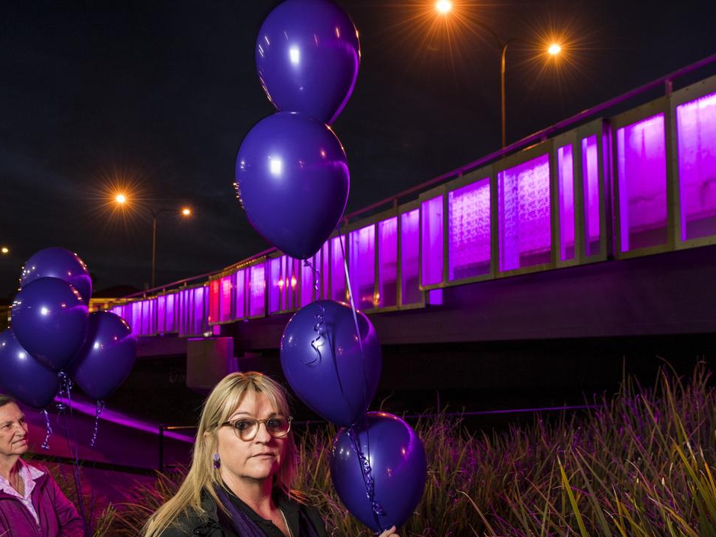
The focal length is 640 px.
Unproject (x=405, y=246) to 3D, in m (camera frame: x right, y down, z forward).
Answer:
(0.87, -0.40, 11.60)

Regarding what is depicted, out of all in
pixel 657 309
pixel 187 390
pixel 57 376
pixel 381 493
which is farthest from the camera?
pixel 187 390

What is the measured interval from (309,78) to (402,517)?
81.6 inches

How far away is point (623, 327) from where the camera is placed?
24.9 ft

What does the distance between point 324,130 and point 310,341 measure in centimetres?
95

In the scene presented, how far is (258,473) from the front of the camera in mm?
2196

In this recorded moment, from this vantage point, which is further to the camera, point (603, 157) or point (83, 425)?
point (83, 425)

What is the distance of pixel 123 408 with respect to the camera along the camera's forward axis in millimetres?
35265

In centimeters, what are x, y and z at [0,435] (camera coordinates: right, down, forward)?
(-193, 90, 346)

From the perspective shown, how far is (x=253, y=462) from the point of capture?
219cm

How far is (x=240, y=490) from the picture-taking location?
7.33 feet

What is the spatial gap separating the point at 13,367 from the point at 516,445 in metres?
4.44

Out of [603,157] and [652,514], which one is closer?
[652,514]

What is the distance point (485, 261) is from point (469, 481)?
17.4 ft

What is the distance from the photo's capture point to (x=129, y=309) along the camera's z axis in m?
38.0

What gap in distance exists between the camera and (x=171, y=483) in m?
5.75

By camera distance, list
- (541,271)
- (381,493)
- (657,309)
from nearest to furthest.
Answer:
(381,493) < (657,309) < (541,271)

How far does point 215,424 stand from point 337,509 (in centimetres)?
242

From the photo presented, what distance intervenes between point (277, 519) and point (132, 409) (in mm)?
36151

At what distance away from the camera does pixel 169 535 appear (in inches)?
76.3

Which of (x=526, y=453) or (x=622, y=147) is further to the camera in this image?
(x=622, y=147)

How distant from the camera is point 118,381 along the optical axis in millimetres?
5296

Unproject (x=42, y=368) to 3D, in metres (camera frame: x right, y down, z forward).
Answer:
(-2.56, 0.81, 5.19)
